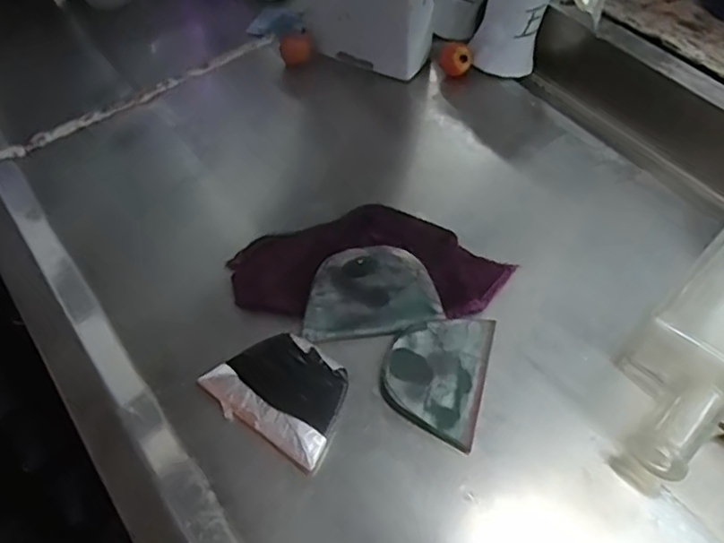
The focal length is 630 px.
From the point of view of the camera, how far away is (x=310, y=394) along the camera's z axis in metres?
0.37

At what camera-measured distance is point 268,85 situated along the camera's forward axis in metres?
0.56

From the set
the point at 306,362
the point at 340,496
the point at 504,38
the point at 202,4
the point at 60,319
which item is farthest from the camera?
the point at 202,4

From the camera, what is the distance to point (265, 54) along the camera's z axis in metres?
0.57

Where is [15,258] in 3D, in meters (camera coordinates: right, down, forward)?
(-0.273, -0.010, 0.499)

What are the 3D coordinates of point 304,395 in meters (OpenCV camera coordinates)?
(-0.034, 0.072, 0.369)

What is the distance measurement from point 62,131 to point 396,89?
285mm

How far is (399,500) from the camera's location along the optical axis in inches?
13.20

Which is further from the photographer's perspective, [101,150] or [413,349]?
[101,150]

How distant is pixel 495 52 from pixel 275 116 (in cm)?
19.7

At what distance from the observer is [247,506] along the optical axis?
13.39 inches

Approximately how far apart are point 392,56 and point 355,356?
0.27 metres

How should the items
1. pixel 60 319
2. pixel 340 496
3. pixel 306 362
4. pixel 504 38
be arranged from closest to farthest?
pixel 340 496, pixel 306 362, pixel 504 38, pixel 60 319

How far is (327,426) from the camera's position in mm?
360

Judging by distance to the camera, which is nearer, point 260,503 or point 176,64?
point 260,503

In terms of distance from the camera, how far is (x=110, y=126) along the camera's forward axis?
54.0 centimetres

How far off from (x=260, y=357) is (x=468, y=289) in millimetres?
138

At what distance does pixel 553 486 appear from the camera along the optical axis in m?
0.34

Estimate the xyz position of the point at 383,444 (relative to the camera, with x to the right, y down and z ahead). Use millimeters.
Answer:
(12, 97, 353)

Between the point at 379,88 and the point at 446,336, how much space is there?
0.27 meters

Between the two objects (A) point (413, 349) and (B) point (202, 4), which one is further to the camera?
(B) point (202, 4)

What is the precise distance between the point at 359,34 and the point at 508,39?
0.12 metres

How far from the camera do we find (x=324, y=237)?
0.42 m
